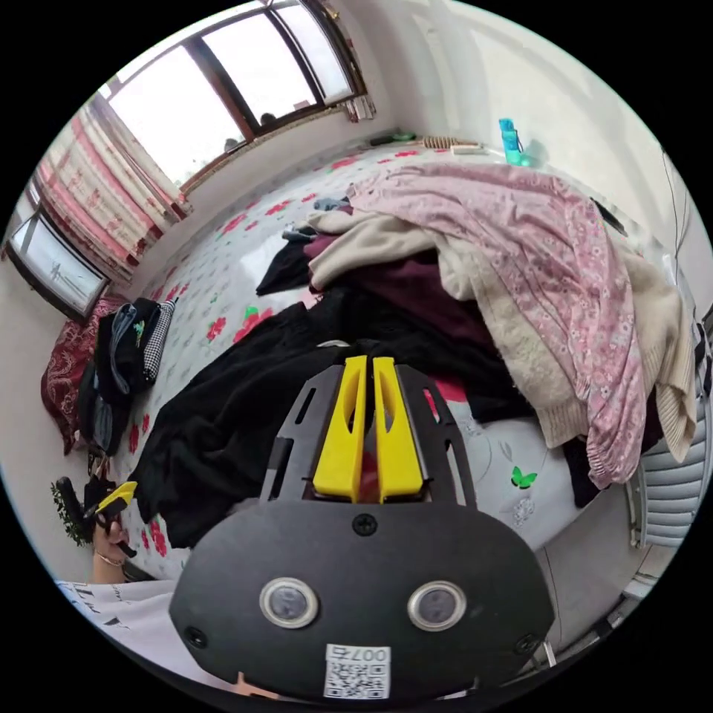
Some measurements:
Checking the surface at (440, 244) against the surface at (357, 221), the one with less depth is the surface at (440, 244).
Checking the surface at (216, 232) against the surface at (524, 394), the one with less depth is the surface at (524, 394).
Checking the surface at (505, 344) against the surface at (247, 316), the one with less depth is the surface at (505, 344).
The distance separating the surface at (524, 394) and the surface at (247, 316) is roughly 67.5 cm.
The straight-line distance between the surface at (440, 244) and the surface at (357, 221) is 22.3 cm.
